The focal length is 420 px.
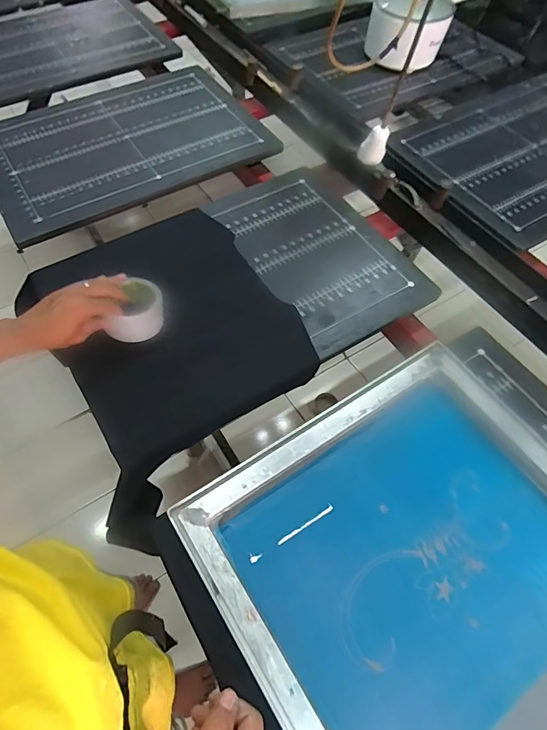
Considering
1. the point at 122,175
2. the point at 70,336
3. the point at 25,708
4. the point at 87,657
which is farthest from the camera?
the point at 122,175

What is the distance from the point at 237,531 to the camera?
0.523 m

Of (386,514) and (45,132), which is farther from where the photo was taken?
(45,132)

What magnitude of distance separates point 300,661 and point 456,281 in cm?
163.0

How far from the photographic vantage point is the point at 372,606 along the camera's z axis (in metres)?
0.508

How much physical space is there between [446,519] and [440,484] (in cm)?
4.5

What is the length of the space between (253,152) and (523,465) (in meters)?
0.754

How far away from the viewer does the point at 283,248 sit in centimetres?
76.8

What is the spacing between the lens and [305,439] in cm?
56.9

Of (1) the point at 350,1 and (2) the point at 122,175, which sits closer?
(2) the point at 122,175

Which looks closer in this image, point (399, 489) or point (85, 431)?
point (399, 489)

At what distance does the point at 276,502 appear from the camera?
1.787ft

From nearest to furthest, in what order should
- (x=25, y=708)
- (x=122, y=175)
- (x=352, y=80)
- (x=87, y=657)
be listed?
(x=25, y=708) → (x=87, y=657) → (x=122, y=175) → (x=352, y=80)

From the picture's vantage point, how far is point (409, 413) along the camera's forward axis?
0.625 metres

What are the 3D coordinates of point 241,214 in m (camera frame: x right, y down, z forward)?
(-0.067, -0.289, 0.797)

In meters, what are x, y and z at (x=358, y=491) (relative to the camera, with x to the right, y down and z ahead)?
(0.107, 0.165, 0.569)

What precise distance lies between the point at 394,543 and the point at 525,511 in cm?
18.4

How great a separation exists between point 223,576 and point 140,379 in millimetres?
304

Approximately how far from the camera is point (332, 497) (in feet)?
1.833

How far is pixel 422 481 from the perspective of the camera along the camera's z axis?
0.590 m

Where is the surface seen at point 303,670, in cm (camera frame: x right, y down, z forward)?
(2.9, 33.3, 47.1)

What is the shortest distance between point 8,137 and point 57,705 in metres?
1.011

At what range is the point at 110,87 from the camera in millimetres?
985
